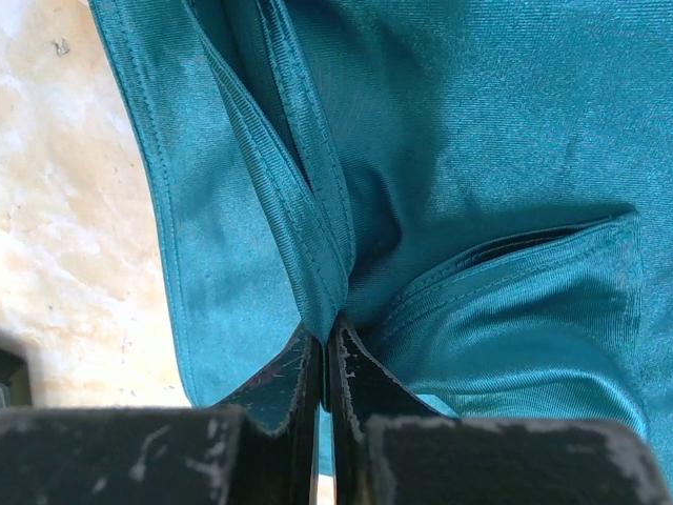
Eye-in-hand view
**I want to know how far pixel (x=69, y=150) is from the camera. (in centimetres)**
16.9 centimetres

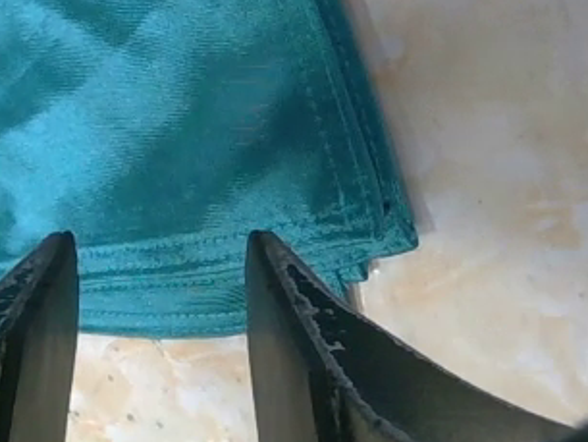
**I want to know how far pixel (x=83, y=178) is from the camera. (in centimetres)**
19.1 centimetres

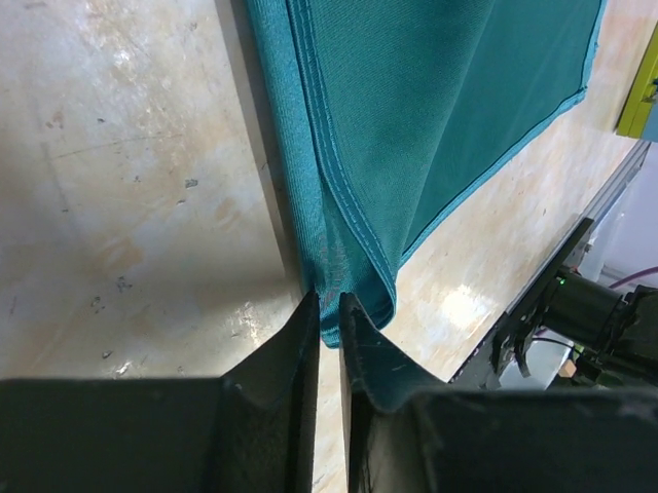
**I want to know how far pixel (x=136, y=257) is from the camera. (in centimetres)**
10.3 centimetres

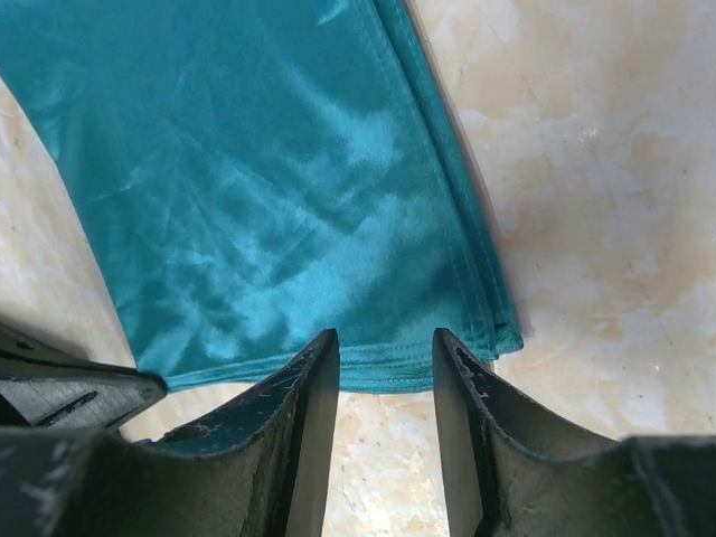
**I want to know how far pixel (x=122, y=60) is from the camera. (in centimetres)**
23.0 centimetres

